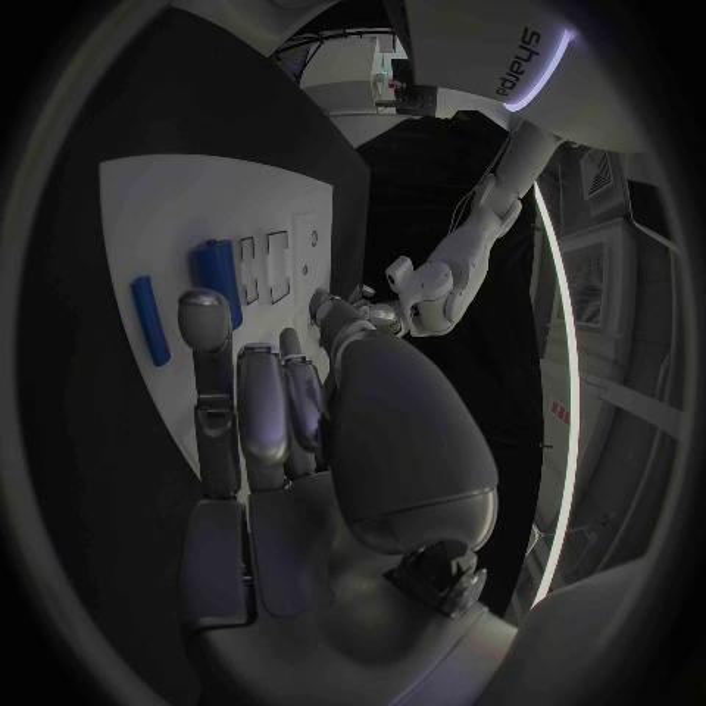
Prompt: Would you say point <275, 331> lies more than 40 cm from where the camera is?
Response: nope

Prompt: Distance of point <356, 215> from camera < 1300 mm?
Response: yep

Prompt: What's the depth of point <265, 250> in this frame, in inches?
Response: About 8.8 in.

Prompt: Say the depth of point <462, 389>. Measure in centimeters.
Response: Estimated at 93.6 cm.

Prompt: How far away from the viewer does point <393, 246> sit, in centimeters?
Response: It's about 97.0 cm away.

